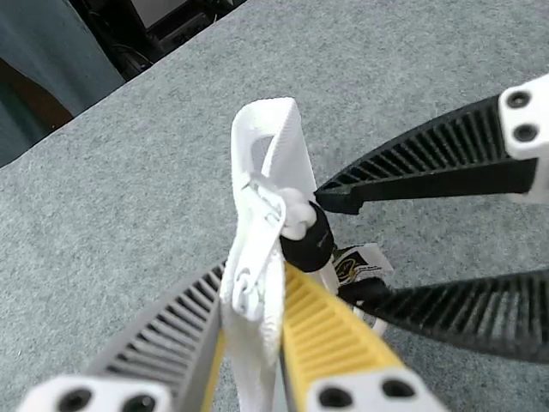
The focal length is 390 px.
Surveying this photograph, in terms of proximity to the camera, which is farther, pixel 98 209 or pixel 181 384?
pixel 98 209

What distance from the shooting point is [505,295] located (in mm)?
115

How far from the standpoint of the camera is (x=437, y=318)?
119mm

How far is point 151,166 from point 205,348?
0.331m

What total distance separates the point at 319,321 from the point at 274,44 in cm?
39.3

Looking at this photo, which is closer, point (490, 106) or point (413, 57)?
point (490, 106)

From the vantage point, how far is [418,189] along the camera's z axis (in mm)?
142

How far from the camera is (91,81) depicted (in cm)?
97.3

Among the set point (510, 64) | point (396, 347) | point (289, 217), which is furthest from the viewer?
point (510, 64)

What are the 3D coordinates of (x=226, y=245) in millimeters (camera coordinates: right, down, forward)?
(-34, 38, 344)

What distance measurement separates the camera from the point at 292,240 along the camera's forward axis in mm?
135

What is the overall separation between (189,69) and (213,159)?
12.8 cm

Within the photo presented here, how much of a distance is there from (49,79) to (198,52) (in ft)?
2.087

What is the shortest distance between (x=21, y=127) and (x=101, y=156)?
68.7cm

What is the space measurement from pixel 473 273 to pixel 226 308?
0.248 meters

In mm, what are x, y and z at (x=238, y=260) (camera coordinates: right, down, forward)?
(-8, 17, 115)

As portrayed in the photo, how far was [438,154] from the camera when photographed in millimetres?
140

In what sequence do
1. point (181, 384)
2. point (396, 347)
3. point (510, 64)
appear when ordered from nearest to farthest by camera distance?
point (181, 384)
point (396, 347)
point (510, 64)

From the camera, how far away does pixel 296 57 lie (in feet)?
1.375

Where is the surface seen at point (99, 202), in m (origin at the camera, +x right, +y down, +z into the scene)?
(-0.168, 0.000, 0.394)

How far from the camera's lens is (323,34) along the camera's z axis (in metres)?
0.424

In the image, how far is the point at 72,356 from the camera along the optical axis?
0.331 meters

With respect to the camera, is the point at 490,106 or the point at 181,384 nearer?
the point at 181,384
